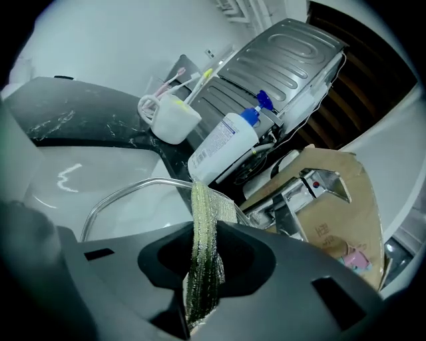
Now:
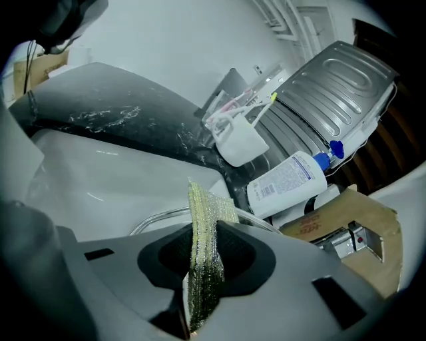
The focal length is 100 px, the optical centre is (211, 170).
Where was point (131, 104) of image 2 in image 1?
[67, 110]
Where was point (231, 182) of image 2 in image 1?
[166, 158]
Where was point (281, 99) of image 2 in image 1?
[226, 76]
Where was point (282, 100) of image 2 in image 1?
[227, 78]
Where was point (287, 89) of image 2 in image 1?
[232, 67]
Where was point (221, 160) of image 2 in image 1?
[155, 140]
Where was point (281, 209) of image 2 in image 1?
[221, 171]
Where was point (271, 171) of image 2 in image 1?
[205, 139]
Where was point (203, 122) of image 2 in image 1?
[139, 110]
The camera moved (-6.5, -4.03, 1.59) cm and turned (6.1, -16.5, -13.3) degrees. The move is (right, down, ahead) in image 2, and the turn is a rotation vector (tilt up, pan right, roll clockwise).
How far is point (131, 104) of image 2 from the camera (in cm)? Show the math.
Same point in image 1: (67, 110)
Lens distortion: too large to triangulate
Depth ~ 12.0 cm
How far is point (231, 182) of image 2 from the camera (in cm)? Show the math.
Same point in image 1: (166, 158)
Lens distortion: small
Without the rotation = (166, 158) rotated by (-6.1, 16.5, 13.3) degrees = (200, 163)
Parallax in x = 200 - 231 = -31 px
Pixels from centre = 200 - 211 = -11 px
Depth = (focal length * move right - pixels from centre * move ahead) / parallax = (100 * (-6.5) - (-11) * 1.59) / (-31) = (-650 - (-17.49)) / (-31) = -632.51 / (-31) = 20.4 cm
